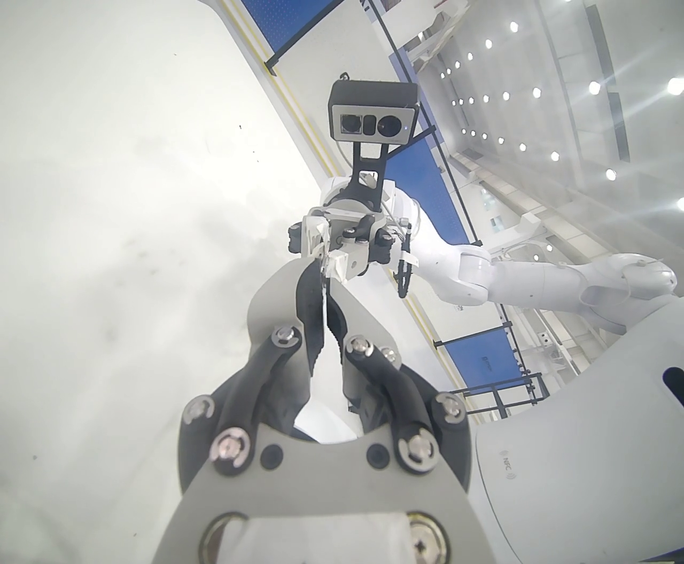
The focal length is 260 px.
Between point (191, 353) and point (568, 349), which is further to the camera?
point (568, 349)

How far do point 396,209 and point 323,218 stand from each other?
21.4 centimetres

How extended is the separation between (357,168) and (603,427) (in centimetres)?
43.0

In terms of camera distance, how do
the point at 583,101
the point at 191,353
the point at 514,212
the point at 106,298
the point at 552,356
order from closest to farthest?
the point at 106,298 < the point at 191,353 < the point at 583,101 < the point at 552,356 < the point at 514,212

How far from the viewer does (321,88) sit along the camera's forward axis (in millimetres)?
2456

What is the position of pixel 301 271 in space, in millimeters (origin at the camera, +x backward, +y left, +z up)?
(-116, 14, 5)

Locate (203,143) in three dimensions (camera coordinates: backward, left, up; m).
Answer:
(-0.345, 0.177, 0.191)

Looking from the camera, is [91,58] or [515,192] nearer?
[91,58]

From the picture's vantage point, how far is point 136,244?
0.717 ft

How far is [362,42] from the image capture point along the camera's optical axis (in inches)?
85.58

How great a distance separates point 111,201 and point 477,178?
23.585 feet

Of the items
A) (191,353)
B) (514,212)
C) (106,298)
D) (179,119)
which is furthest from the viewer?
(514,212)

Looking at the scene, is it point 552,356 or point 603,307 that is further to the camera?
point 552,356

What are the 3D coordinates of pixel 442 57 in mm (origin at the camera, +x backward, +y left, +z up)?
(-5581, -2547, 5181)

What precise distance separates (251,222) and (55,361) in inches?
10.62

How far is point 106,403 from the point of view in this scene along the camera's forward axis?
0.165 meters

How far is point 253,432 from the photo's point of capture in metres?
0.063

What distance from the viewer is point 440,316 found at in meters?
3.783

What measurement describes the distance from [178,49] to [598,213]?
21.588 ft

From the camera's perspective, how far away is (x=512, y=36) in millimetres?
4175

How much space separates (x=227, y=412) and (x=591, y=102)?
20.337 ft

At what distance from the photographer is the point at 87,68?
0.226 metres

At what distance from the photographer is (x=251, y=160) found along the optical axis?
438 millimetres
